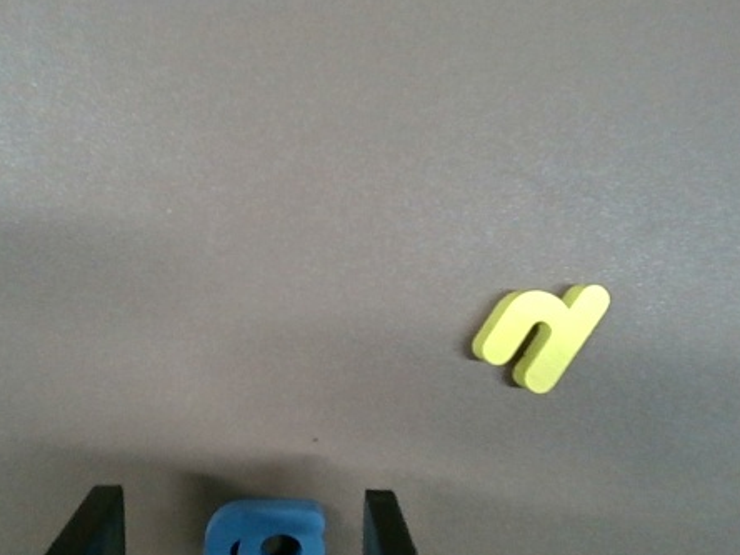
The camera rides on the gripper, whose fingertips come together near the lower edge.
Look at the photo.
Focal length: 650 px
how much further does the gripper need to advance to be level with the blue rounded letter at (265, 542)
1.7 centimetres.

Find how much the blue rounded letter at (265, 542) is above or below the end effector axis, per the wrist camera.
Down: 1.0 centimetres.

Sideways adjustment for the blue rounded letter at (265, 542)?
Right: 0.5 centimetres.

